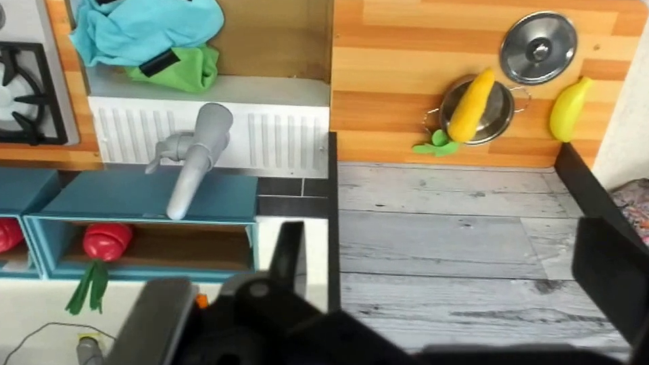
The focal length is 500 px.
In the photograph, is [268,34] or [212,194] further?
[268,34]

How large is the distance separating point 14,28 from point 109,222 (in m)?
0.260

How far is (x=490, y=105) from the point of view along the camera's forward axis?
63.7cm

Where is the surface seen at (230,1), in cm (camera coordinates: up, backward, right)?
(25.1, -69.7, -12.8)

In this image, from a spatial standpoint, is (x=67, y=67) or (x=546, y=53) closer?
(x=546, y=53)

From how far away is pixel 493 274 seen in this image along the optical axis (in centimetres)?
52.9

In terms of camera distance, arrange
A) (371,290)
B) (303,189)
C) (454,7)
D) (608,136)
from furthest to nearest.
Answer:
(608,136) → (303,189) → (454,7) → (371,290)

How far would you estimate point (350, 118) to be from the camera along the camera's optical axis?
67.6cm

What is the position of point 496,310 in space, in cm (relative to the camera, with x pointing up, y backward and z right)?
(-12.9, -48.7, 17.3)

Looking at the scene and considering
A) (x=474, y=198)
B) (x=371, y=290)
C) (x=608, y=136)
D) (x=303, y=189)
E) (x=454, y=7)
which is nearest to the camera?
(x=371, y=290)

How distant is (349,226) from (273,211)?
120 mm

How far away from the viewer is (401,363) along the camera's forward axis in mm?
83

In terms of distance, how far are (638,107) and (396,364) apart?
1.428m

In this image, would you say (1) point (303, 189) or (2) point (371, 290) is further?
(1) point (303, 189)

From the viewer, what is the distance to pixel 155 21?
26.52 inches

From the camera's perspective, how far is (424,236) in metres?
0.581

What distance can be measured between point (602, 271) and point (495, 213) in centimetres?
49.6

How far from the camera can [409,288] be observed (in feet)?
1.670

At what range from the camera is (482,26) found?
59.6cm

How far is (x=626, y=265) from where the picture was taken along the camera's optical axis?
5.00 inches

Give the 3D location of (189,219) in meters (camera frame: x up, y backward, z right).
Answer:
(-0.042, -0.571, -0.151)

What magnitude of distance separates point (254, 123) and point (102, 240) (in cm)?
24.1

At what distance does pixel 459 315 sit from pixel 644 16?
0.435m
